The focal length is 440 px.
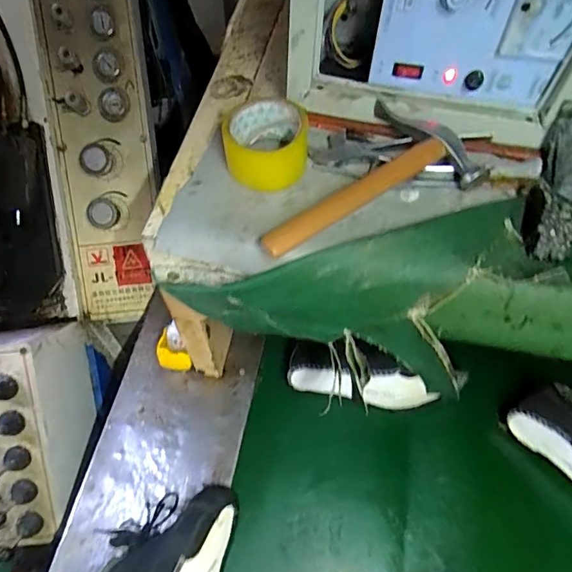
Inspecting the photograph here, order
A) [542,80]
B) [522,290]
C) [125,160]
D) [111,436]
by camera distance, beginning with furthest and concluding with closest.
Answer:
[125,160]
[111,436]
[542,80]
[522,290]

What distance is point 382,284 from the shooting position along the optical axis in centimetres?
44.1

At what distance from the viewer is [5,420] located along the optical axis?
65.3 centimetres

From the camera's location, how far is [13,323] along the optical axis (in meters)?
0.84

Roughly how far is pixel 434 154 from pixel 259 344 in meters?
0.43

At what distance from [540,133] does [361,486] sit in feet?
1.70

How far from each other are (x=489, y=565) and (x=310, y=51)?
739 millimetres

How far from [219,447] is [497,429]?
0.45 metres

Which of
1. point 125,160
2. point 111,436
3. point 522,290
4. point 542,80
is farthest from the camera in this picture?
point 125,160

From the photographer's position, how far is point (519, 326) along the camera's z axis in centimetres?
44.4

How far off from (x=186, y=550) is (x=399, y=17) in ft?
2.08

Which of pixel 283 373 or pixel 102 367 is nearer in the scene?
pixel 283 373

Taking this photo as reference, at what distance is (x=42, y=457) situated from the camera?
26.67 inches

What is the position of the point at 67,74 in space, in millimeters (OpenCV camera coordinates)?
(-423, -406, 862)

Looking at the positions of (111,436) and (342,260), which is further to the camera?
(111,436)

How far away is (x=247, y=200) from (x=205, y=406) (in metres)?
0.38

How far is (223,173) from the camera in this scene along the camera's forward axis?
0.51 m

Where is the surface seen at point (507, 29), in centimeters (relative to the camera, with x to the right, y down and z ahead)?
(20.7, -24.1, 46.8)

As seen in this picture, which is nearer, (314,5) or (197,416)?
(314,5)

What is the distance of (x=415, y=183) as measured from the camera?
0.49 meters

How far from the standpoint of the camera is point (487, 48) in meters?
0.48

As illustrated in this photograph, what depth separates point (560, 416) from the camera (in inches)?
27.07

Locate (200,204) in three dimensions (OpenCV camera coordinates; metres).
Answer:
(-0.095, -0.087, 0.487)
